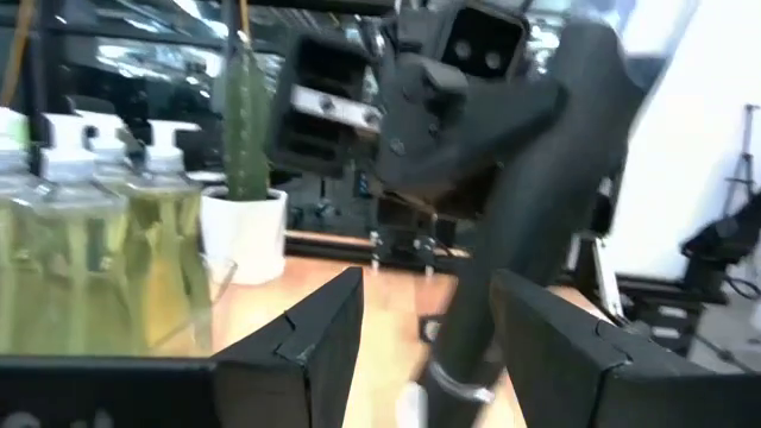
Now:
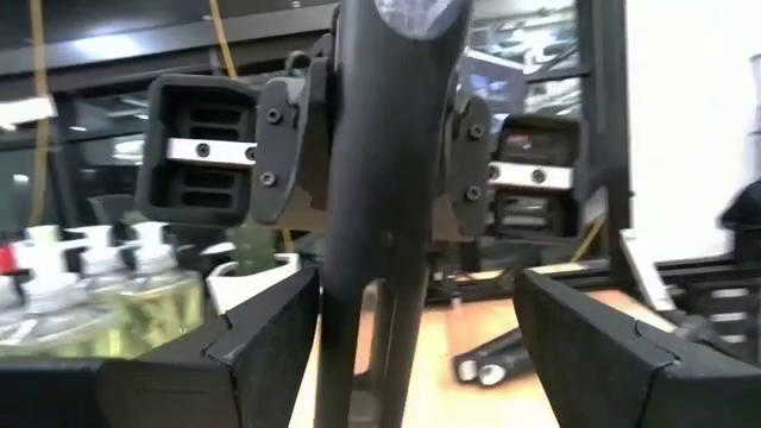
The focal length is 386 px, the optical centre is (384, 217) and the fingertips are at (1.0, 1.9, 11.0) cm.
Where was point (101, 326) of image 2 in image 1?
[112, 208]
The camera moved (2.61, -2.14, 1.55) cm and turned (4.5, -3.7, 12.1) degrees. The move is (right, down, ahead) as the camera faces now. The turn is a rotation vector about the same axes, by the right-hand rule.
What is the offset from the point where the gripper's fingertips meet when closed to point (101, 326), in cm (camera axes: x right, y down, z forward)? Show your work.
Match in image 1: (112, 208)
Lens distortion: small
Without the rotation = (112, 208) rotated by (-4.5, 3.7, -12.1) degrees = (153, 291)
Parallax in x = 153 − 101 = 52 px
Pixels from centre = 153 − 384 = -231 px
Depth = (focal length × move right − pixels from centre × move ahead) ÷ parallax = (386 × 2.61 − (-231) × 1.55) ÷ 52 = (1007.46 − (-358.05)) ÷ 52 = 1365.51 ÷ 52 = 26.3 cm
Right of the camera ≈ -19.5 cm
Down from the camera ≈ 7.5 cm
From the fingertips = (right, down, depth) − fingertips = (-19.5, 7.5, 26.3) − (1.0, 1.9, 11.0) = (-20.5, 5.6, 15.3) cm
Between the fingers? no
